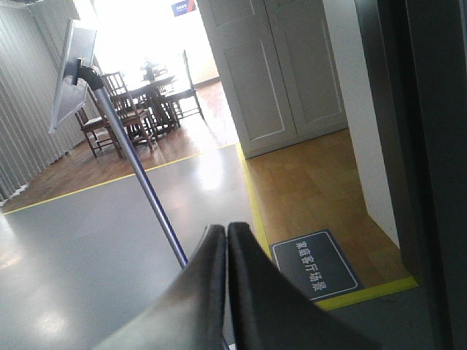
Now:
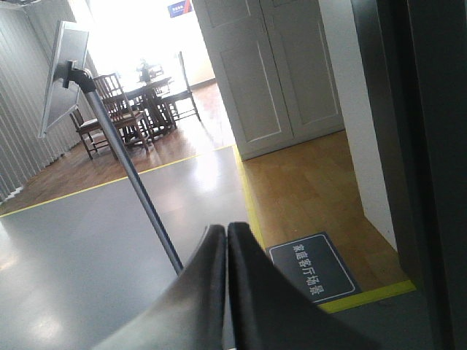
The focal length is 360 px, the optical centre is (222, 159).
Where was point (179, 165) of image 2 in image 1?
[182, 164]
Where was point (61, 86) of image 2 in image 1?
[70, 83]
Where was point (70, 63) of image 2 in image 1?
[79, 60]
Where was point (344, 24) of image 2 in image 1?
[348, 23]
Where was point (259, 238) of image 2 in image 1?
[262, 235]
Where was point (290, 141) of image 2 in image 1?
[294, 140]
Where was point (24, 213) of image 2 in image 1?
[29, 210]
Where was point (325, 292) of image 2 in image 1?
[327, 289]
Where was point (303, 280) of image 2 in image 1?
[306, 276]
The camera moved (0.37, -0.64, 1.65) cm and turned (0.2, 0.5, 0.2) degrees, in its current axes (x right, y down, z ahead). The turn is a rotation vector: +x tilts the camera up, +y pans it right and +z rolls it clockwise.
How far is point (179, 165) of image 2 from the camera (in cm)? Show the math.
Same point in image 1: (182, 164)
Lens distortion: small
With the camera's turn undone = (182, 164) rotated by (-0.2, -0.5, -0.2) degrees = (179, 165)
Disparity in x = 179 − 179 = 0 px, too small to triangulate
Depth by eye ≈ 334.6 cm
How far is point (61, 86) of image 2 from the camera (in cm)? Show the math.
Same point in image 1: (70, 83)
Lens distortion: small
With the camera's turn undone = (70, 83) rotated by (-0.2, -0.5, -0.2) degrees = (66, 85)
Disparity in x = 66 − 61 = 5 px, too small to triangulate
Depth by eye ≈ 71.7 cm
